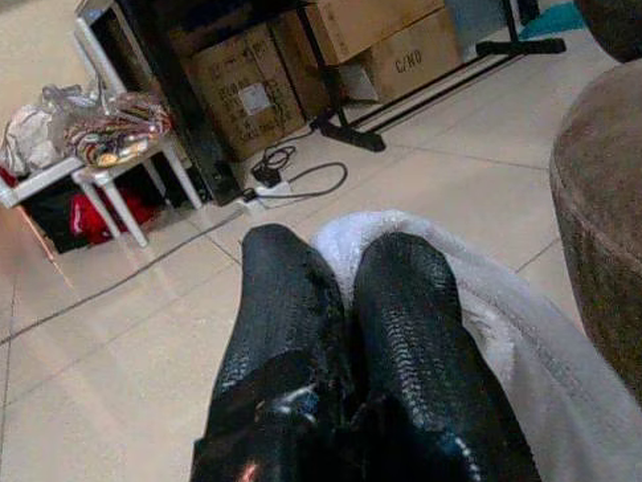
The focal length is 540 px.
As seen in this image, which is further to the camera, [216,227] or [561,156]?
[216,227]

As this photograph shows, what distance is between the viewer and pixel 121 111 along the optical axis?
1.38m

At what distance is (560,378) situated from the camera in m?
0.11

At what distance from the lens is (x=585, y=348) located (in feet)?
0.38

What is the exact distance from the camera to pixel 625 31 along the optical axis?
39.9 cm

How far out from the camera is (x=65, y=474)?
2.763ft

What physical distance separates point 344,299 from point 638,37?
0.42 m

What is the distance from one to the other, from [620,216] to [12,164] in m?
1.80

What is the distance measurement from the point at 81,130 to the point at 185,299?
23.45 inches

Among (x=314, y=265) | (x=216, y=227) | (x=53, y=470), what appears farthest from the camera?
(x=216, y=227)

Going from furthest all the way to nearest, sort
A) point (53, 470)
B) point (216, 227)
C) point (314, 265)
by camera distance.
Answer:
point (216, 227), point (53, 470), point (314, 265)

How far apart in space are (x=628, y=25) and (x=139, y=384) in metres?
0.89

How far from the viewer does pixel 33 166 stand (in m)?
1.68

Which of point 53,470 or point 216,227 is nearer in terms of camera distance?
point 53,470

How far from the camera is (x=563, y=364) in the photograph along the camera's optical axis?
0.11 meters

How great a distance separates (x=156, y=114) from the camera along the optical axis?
1429 mm

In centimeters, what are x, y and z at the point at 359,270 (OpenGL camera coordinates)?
(0.6, -0.5, -8.6)

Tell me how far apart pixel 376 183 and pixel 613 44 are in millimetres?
868

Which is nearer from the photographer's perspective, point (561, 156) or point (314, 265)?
point (314, 265)

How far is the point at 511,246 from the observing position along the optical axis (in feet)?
2.89

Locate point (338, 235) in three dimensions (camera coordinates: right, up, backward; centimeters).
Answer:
(0.3, 0.1, -9.9)

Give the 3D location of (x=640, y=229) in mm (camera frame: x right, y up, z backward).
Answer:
(152, 6, -262)
